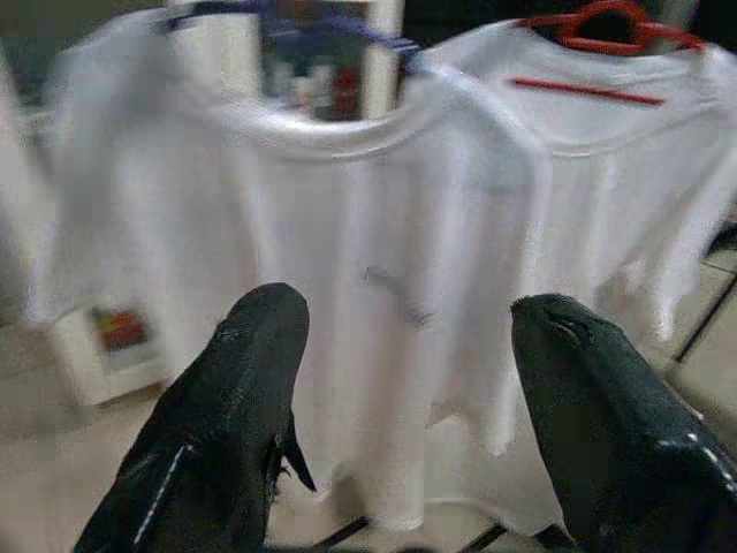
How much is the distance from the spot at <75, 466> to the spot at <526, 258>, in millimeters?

954 mm.

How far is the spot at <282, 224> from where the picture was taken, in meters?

0.346 m.

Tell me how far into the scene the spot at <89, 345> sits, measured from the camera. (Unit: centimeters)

89.7 cm.

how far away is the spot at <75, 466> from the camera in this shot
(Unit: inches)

34.9 in.

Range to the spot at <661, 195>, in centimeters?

49.3 cm.

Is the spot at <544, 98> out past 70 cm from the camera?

No.

